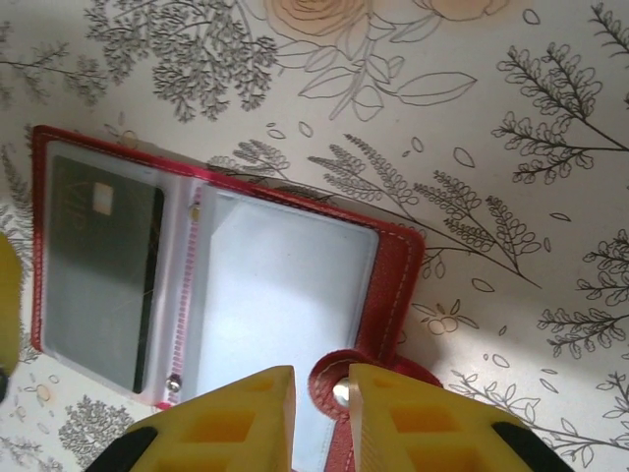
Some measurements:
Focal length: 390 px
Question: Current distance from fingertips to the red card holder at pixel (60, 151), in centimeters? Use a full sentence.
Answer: The straight-line distance between the gripper tips and the red card holder at pixel (60, 151) is 13.1 cm.

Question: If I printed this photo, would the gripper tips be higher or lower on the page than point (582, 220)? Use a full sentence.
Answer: The gripper tips are lower in the photo.

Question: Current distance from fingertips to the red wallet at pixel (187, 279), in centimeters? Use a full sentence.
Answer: The straight-line distance between the gripper tips and the red wallet at pixel (187, 279) is 7.2 cm.

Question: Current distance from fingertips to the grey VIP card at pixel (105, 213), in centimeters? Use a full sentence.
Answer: The straight-line distance between the gripper tips and the grey VIP card at pixel (105, 213) is 10.3 cm.

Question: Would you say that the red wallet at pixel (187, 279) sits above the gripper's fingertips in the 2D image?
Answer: Yes.

